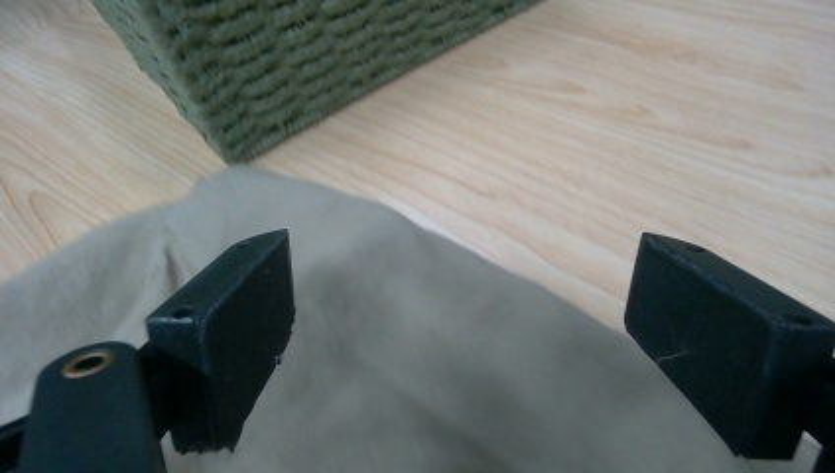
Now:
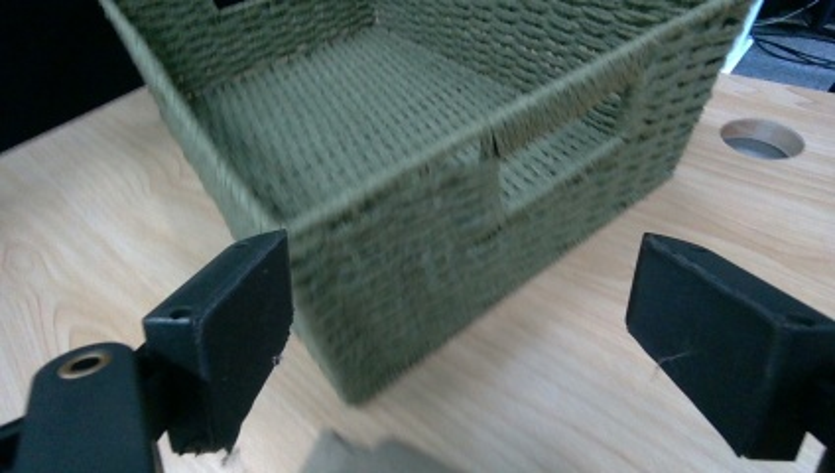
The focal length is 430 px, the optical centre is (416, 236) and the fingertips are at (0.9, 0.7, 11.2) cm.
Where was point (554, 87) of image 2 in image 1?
out of view
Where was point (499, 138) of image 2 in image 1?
out of view
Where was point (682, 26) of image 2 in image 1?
out of view
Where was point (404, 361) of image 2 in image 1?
[279, 126]
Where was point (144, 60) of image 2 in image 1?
out of view
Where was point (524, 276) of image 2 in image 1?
[400, 68]
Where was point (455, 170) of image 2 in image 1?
out of view
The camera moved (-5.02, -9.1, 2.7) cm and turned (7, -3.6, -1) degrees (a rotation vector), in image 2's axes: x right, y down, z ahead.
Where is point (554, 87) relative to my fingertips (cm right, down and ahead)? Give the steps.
Match in image 1: out of view, so can't triangulate
Estimated depth ≈ 16.2 cm
Right of the camera = (x - centre x) × depth / focal length = (554 - 416) × 16.2 / 430 = 5.2 cm
Down from the camera = (y - centre y) × depth / focal length = (87 - 236) × 16.2 / 430 = -5.6 cm
Offset = (right, down, depth) - fingertips = (5.2, -5.6, 16.2) - (0.9, 0.7, 11.2) = (4.3, -6.3, 5.0) cm
Between the fingers? no
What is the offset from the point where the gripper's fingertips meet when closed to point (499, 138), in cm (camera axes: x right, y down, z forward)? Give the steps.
Match in image 1: out of view, so can't triangulate
Estimated depth ≈ 15.5 cm
Right of the camera = (x - centre x) × depth / focal length = (499 - 416) × 15.5 / 430 = 3.0 cm
Down from the camera = (y - centre y) × depth / focal length = (138 - 236) × 15.5 / 430 = -3.5 cm
Offset = (right, down, depth) - fingertips = (3.0, -3.5, 15.5) - (0.9, 0.7, 11.2) = (2.1, -4.2, 4.3) cm
Between the fingers? no
